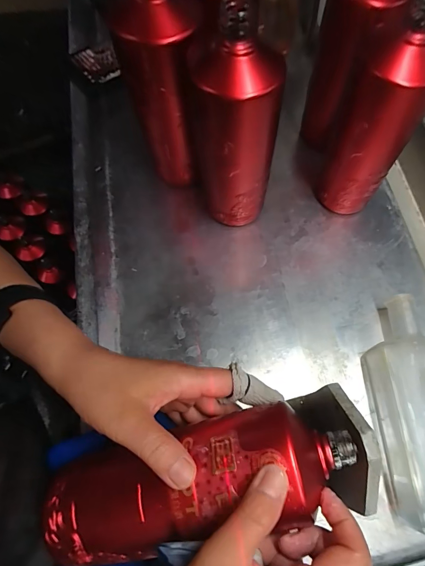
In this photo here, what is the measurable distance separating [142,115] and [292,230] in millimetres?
207

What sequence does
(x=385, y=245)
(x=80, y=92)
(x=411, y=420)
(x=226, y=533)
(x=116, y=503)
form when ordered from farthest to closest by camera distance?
1. (x=80, y=92)
2. (x=385, y=245)
3. (x=411, y=420)
4. (x=116, y=503)
5. (x=226, y=533)

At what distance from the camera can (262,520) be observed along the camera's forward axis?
0.166m

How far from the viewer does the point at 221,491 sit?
7.56 inches

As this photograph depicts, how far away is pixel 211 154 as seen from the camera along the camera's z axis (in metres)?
0.348

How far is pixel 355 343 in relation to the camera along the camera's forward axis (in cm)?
36.2

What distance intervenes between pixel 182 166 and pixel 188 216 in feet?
0.193

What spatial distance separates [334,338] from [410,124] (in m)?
0.225

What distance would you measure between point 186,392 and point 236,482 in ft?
0.229

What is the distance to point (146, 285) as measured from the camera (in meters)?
0.405

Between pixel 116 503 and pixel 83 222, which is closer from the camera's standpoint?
pixel 116 503

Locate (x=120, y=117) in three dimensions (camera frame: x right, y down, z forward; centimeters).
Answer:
(-12.2, -22.5, 51.3)

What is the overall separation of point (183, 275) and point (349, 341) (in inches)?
8.22

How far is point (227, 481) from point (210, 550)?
3.7cm

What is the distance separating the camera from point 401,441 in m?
0.282

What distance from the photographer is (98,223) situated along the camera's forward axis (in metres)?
0.434

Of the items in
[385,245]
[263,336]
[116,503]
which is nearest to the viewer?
[116,503]

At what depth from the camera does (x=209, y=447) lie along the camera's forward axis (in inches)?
8.26

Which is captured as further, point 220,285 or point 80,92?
point 80,92

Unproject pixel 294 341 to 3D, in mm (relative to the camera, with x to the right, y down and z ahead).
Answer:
(94, 68, 362)

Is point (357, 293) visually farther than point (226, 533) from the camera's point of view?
Yes

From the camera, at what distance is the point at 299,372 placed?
0.351 metres

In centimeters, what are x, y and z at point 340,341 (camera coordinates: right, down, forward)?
(14.9, 7.0, 36.3)
